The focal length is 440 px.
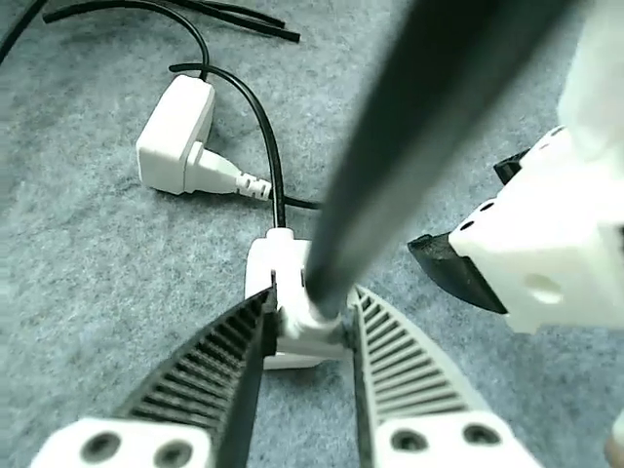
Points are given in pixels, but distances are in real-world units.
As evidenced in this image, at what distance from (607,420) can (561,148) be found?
133 mm

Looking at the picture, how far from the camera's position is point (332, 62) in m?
0.259

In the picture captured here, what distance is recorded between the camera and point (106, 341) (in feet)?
0.558

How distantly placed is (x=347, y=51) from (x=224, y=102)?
85 millimetres

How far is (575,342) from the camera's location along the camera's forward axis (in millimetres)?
198

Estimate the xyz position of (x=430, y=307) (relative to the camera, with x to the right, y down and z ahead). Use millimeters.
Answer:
(53, 33, 196)

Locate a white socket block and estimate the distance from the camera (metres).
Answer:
[292,336], 0.127 metres

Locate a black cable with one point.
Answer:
(390, 146)

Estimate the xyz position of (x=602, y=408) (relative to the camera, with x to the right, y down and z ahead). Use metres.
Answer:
(0.122, 0.073, 0.185)

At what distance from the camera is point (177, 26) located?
25.8 centimetres

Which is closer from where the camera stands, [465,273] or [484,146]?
[465,273]

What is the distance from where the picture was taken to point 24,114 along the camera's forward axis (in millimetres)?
216

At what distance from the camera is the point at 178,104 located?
0.193 meters

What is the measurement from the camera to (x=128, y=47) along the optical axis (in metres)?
0.245

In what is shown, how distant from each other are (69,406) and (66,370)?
0.042 feet

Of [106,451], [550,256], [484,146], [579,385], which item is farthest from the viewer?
[484,146]

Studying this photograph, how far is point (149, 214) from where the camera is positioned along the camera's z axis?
0.198 m

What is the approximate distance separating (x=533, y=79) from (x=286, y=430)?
0.249 m

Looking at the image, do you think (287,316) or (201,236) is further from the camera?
(201,236)
